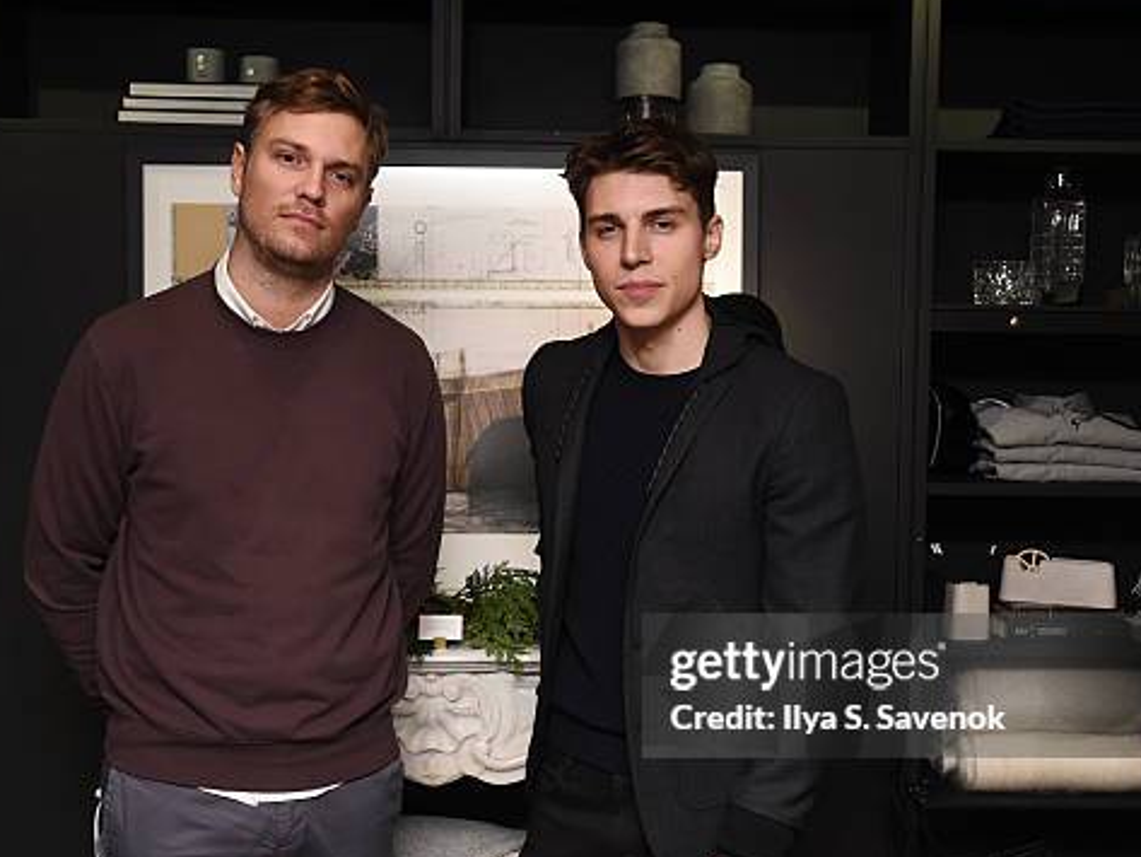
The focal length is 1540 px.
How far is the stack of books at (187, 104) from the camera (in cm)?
305.1
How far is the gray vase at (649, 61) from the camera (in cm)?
312.1
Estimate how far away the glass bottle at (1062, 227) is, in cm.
318.2
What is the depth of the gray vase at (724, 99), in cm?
311.9
